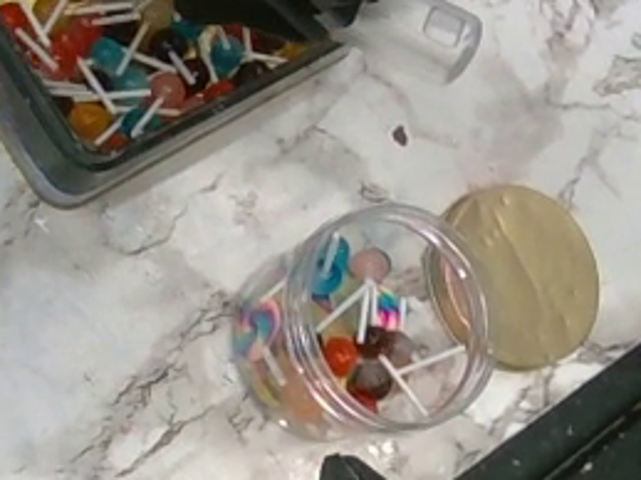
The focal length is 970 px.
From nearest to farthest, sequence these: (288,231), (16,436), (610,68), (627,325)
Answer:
(16,436) → (288,231) → (627,325) → (610,68)

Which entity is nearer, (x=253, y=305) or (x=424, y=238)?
(x=253, y=305)

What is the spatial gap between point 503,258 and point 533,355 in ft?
0.146

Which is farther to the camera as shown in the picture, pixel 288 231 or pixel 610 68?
pixel 610 68

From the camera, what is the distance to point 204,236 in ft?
1.292

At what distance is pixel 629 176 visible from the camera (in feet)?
1.682

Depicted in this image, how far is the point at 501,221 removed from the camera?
455mm

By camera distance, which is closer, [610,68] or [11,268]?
[11,268]

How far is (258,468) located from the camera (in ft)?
1.234

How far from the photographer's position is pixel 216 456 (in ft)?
1.211

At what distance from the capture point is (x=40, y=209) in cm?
36.4

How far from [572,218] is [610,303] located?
0.154 ft

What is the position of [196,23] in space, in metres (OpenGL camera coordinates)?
(-0.048, 0.082, -0.380)

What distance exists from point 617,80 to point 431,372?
0.198 meters

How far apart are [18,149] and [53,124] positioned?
41 millimetres

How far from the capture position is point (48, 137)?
1.080 ft

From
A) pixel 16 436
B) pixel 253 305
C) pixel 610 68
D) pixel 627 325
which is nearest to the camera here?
pixel 16 436

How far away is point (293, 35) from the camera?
13.41 inches

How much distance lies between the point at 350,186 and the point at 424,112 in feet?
0.187

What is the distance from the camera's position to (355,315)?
377mm

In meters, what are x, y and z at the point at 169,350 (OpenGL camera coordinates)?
(-0.059, -0.043, -0.373)

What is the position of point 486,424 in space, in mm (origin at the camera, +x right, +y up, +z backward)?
(71, -81, -433)

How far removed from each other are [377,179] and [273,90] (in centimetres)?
7.1
